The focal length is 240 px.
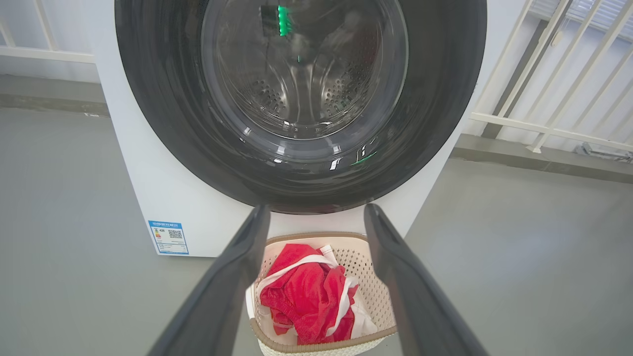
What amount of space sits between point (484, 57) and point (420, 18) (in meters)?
0.115

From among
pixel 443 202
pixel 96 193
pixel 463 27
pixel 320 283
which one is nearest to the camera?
pixel 463 27

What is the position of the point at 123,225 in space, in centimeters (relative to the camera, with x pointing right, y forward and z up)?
(-48.5, 58.1, -9.0)

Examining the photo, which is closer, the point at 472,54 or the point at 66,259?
the point at 472,54

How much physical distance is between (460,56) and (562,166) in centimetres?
167.9

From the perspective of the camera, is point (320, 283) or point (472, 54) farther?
point (320, 283)

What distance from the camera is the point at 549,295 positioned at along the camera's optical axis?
2.387ft

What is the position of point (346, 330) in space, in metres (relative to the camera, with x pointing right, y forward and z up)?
(0.058, 0.463, -0.278)

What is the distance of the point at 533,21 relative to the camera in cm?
112.7

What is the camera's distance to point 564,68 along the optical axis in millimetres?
1225

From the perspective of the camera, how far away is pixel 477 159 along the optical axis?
1402mm

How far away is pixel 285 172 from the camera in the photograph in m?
0.444

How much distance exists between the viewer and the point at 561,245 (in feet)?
3.157

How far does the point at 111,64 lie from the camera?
326 millimetres

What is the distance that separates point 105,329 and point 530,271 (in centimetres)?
119.4

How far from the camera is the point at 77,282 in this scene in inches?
17.99

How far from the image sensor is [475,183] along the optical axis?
120.3cm

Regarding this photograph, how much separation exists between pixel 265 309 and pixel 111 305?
298 millimetres

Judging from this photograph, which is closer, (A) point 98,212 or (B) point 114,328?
(B) point 114,328

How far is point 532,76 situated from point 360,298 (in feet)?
5.163

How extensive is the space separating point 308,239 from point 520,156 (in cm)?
155.0

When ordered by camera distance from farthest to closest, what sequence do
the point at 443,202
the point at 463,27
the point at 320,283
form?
1. the point at 443,202
2. the point at 320,283
3. the point at 463,27

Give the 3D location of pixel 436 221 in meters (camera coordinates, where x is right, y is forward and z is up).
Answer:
(0.450, 0.895, -0.123)
